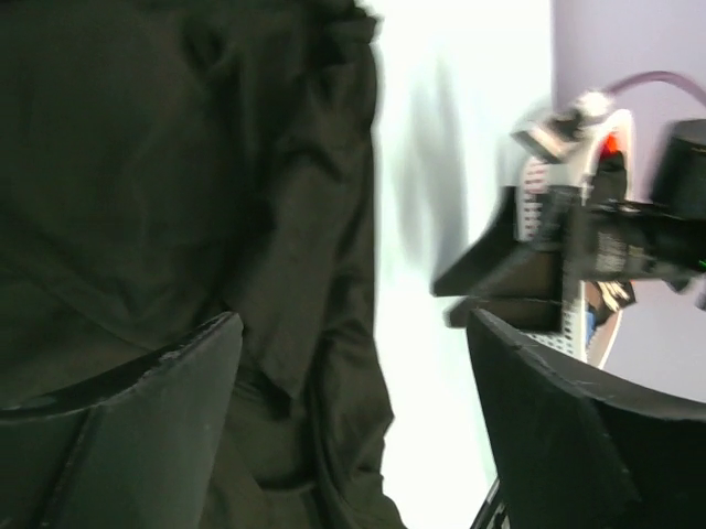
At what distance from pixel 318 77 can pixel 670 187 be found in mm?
253

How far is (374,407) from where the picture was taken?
1.046ft

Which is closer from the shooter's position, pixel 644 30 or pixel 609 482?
pixel 609 482

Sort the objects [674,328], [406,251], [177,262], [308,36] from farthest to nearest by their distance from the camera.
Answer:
1. [674,328]
2. [406,251]
3. [308,36]
4. [177,262]

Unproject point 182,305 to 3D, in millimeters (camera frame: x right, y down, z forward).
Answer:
(-79, 17, 195)

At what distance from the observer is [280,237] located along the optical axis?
232 millimetres

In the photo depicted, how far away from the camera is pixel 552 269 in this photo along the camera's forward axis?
0.296 meters

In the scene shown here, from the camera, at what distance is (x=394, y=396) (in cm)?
38.4

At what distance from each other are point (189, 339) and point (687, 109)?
670mm

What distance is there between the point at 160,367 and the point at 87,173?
109 mm

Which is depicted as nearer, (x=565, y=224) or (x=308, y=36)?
(x=308, y=36)

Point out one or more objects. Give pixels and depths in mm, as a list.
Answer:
- black cloth (189, 187): 192 mm

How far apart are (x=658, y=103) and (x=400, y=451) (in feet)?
1.791

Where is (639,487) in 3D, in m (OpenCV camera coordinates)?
(0.041, 0.032, 0.062)

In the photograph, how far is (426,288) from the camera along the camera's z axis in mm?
398

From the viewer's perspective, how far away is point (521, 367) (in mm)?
101

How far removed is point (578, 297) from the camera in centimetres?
29.8

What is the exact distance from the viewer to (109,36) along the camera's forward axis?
0.544ft
